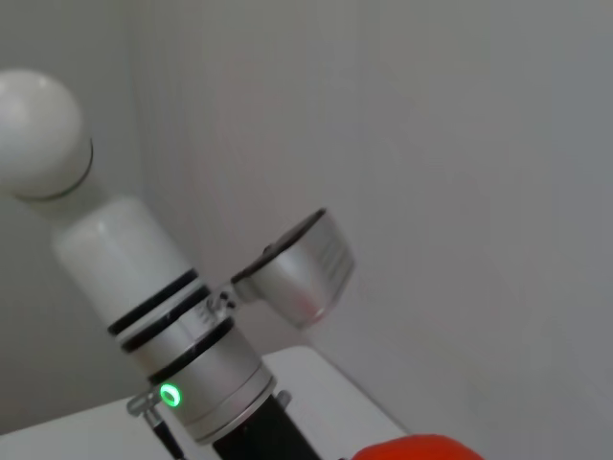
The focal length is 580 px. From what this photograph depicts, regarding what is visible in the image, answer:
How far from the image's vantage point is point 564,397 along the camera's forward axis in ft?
1.69

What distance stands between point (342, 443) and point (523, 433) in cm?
23.1

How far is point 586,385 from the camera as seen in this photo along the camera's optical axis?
494mm

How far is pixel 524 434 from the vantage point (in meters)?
0.56

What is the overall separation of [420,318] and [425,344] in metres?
0.03

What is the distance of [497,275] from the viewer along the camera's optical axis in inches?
21.50

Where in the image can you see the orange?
(421, 448)

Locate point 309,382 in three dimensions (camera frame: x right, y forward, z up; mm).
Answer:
(-4, 822, -214)

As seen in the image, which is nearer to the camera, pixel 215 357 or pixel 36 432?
pixel 215 357

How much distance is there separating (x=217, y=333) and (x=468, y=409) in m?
0.35

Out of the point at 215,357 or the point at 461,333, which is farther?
the point at 461,333

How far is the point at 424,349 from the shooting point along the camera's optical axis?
654 mm

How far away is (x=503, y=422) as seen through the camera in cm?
57.9

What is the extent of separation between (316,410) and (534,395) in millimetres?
313

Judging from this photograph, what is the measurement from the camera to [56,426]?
765mm

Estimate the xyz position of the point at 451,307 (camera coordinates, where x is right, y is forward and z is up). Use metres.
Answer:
(0.144, 0.604, -0.079)

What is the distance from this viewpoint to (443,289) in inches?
23.96

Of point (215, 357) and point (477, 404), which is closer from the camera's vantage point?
point (215, 357)
